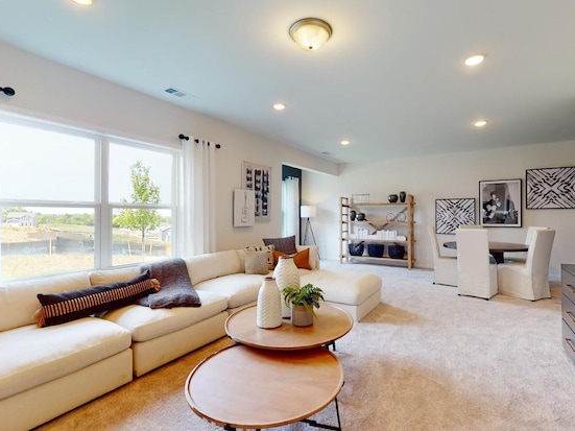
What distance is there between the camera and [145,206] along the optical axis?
11.6ft

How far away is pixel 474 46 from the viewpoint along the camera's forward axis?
7.25 ft

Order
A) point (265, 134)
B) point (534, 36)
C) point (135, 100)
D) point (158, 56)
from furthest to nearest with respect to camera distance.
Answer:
point (265, 134), point (135, 100), point (158, 56), point (534, 36)

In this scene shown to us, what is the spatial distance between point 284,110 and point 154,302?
103 inches

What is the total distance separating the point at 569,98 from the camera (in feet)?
10.3

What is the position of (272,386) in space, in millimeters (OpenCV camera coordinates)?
(-66, 813, 1411)

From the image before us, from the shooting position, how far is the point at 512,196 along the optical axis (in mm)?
5459

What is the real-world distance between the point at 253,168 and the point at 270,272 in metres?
1.76

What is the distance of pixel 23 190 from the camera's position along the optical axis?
2672mm

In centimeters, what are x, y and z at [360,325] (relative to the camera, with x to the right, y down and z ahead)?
(79, 117, 313)

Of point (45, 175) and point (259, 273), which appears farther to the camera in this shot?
point (259, 273)

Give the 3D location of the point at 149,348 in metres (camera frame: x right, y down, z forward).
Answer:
(-1.02, 0.99, 2.27)

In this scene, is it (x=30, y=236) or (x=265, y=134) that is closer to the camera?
(x=30, y=236)

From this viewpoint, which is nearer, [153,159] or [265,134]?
[153,159]

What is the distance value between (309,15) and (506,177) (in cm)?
548

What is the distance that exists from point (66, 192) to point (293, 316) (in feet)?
8.17

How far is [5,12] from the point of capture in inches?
80.9

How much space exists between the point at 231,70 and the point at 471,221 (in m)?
5.49

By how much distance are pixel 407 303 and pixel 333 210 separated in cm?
400

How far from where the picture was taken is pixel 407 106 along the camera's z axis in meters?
3.51

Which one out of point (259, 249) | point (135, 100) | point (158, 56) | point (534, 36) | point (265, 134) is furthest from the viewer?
point (265, 134)

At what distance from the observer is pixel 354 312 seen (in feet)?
10.5

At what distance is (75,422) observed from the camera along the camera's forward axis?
1.79m
